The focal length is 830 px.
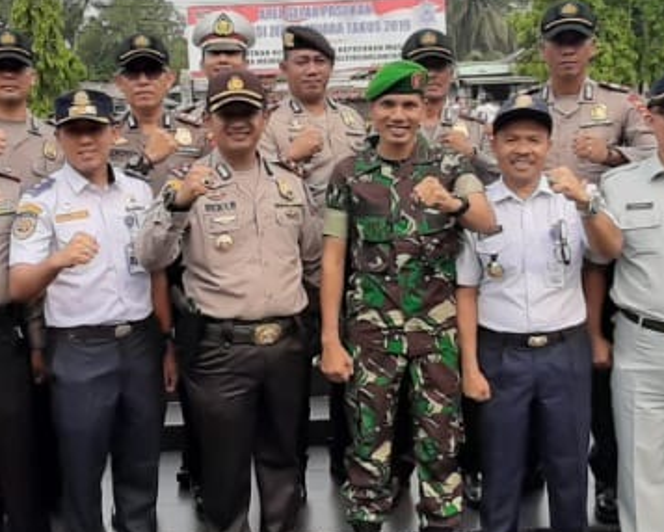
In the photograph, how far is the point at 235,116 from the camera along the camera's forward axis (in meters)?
3.11

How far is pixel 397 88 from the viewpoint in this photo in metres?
3.10

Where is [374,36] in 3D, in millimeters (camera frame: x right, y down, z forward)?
(972, -5332, 19083)

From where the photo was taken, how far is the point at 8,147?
4.05 m

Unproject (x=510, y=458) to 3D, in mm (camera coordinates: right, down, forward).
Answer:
(689, 746, 3378)

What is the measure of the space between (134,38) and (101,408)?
188cm

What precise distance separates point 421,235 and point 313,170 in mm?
1117

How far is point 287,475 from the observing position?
340 cm

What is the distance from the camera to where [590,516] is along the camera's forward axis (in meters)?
3.86

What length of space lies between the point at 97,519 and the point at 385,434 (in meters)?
1.18

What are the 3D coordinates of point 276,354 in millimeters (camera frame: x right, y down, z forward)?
(-219, 335, 3214)

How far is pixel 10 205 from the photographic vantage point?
3.05 m

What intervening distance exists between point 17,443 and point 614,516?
2.55m

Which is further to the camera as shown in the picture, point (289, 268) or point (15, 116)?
point (15, 116)

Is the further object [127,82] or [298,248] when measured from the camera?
[127,82]

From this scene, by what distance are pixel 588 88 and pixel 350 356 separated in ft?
6.13

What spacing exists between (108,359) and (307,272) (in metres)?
0.93

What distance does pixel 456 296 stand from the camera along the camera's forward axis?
3.32 meters

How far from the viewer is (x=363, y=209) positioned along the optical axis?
3214 mm

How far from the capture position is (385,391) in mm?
3290
